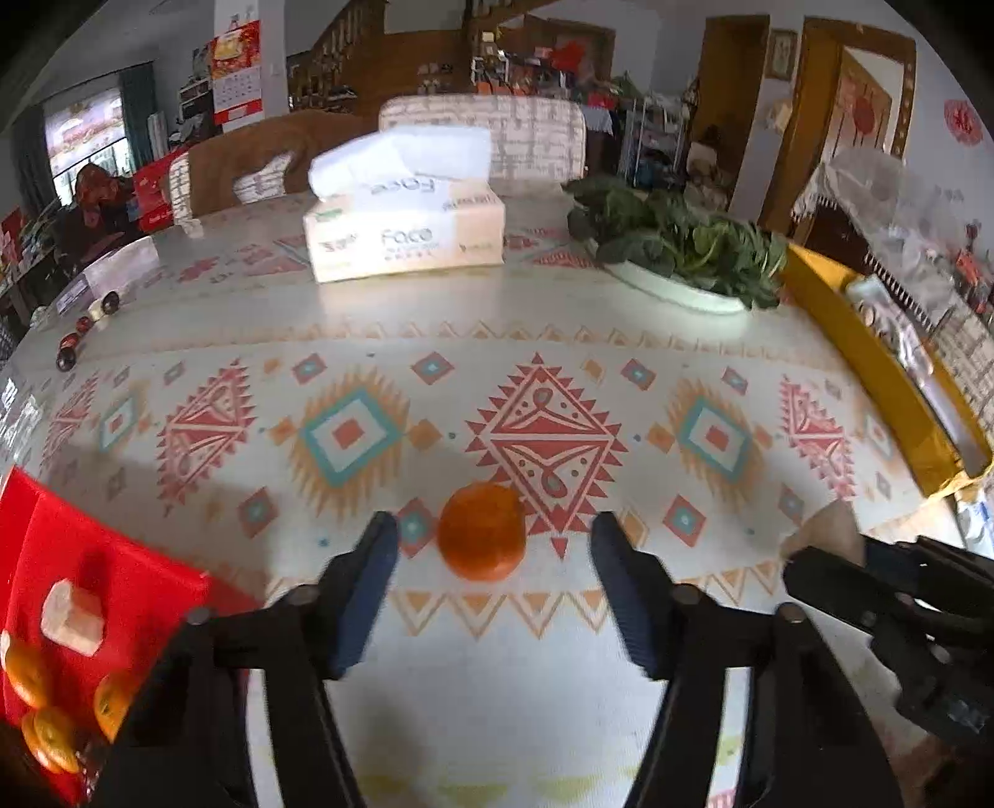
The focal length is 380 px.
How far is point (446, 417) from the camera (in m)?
0.179
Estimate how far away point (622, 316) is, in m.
0.243
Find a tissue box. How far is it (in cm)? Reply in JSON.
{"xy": [404, 230], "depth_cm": 23.2}
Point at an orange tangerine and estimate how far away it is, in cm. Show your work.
Location: (482, 530)
Edges: (479, 482), (479, 582)
Size in the image = 582 - 482 = 100 px
Physical size ≈ 3.2 cm
Depth = focal length · physical size / size in the image = 380 · 3.2 / 100 = 12.2 cm
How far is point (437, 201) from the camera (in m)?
0.229
